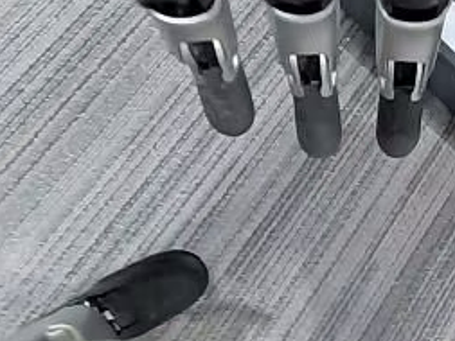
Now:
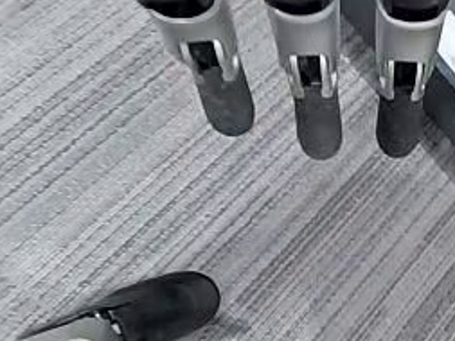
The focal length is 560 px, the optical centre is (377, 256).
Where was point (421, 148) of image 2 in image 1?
hidden
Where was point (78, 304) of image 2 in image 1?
[67, 295]
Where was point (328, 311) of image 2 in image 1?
[318, 272]
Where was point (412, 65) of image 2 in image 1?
on the gripper
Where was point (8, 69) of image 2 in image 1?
out of view
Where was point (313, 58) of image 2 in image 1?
on the gripper
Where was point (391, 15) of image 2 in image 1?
on the gripper
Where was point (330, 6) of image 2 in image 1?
on the gripper
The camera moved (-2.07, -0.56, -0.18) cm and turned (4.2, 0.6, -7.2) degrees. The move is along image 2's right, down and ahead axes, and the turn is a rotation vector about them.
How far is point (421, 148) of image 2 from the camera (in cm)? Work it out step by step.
Same point in image 1: hidden, so can't triangulate
Depth by eye ≈ 63.8 cm
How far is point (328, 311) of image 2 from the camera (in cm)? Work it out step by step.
Same point in image 1: (318, 272)
Lens distortion: small
Corrected for the turn = (318, 272) rotated by (-4.2, -0.6, 7.2) degrees = (308, 305)
Parallax in x = 308 − 328 = -20 px
Pixels from centre = 308 − 377 = -69 px
Depth = (focal length × move right − pixels from centre × move ahead) / parallax = (560 × (-2.07) − (-69) × (-0.18)) / (-20) = (-1159.2 − 12.42) / (-20) = -1171.62 / (-20) = 58.6 cm
